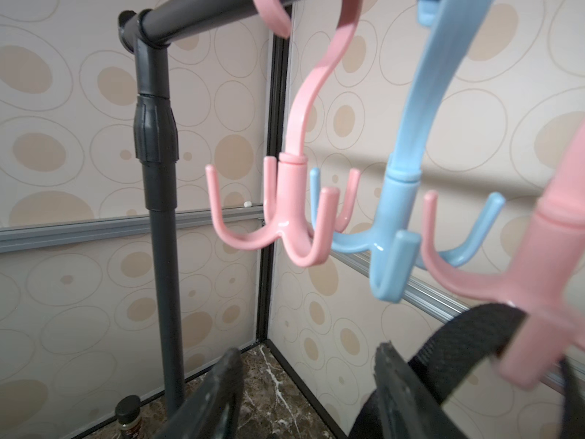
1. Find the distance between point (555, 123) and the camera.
25.5 cm.
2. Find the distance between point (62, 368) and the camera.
53.9 cm.
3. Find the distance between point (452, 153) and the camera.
34.1 cm.
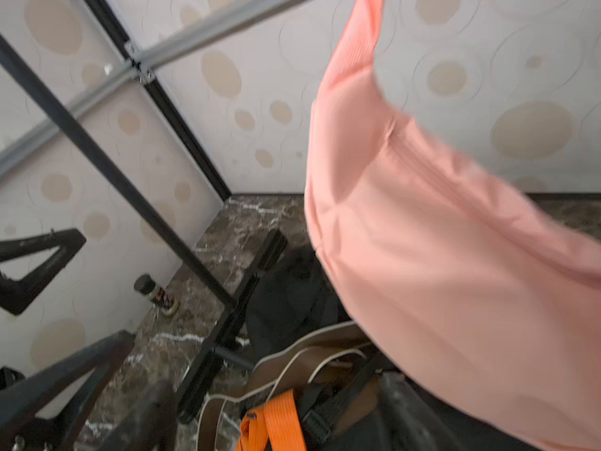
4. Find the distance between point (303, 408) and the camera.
37.2 cm.
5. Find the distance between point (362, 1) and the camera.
16.5 cm.
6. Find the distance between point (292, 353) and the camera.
47.5 cm.
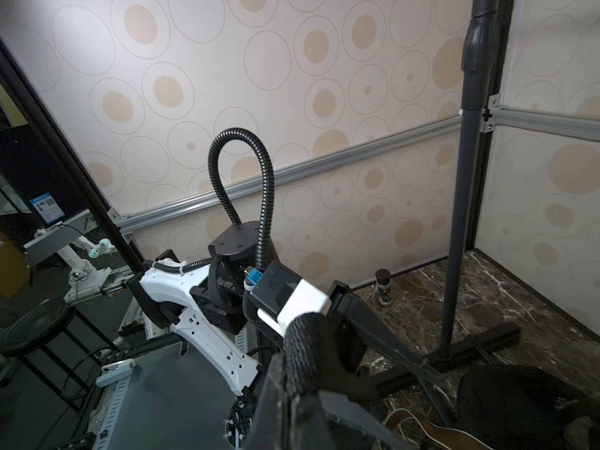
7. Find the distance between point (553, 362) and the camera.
57.5 cm.
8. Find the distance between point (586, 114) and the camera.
52.6 cm.
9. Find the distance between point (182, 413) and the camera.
63.0 cm.
